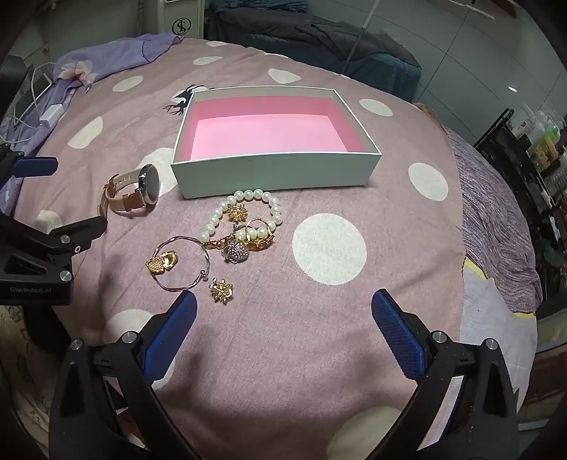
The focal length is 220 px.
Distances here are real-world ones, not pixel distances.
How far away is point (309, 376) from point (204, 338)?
8.2 centimetres

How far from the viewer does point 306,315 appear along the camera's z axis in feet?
0.518

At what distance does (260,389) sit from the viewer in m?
0.124

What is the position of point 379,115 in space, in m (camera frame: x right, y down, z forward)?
(0.175, -0.204, 0.327)

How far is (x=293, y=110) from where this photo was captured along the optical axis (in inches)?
11.33

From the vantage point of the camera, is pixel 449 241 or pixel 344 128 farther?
pixel 344 128

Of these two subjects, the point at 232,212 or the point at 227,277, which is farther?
the point at 232,212

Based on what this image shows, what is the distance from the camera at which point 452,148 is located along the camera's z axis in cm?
28.7

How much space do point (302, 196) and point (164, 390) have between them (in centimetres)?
21.7

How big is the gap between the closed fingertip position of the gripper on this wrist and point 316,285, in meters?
0.051

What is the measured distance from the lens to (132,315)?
0.137 meters

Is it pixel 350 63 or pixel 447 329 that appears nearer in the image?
pixel 447 329

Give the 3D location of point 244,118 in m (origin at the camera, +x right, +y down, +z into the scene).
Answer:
(-0.054, -0.157, 0.279)

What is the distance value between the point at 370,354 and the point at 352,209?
0.141 metres

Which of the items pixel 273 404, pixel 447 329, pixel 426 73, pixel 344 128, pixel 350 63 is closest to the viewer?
pixel 273 404

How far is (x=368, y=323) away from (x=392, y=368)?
47 mm

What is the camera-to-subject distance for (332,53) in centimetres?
65.5

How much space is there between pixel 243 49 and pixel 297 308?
0.617 m

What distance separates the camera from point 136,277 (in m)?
0.155

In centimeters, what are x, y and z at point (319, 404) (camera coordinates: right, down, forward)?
(2.7, 13.1, 12.1)

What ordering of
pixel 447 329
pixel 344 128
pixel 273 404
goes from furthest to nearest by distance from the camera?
pixel 344 128 > pixel 447 329 > pixel 273 404

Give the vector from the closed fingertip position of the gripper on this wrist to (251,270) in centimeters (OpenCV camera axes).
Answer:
(-2.7, -0.3, 4.4)

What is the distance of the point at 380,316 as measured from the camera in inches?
3.71

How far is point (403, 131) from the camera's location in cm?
31.1

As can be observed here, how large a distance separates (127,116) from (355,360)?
43.0 centimetres

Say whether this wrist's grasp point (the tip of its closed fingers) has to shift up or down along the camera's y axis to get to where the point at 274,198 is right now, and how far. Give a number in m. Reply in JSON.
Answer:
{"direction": "up", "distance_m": 0.065}

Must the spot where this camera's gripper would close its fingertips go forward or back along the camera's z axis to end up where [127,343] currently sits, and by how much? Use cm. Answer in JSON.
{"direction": "back", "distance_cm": 7.3}
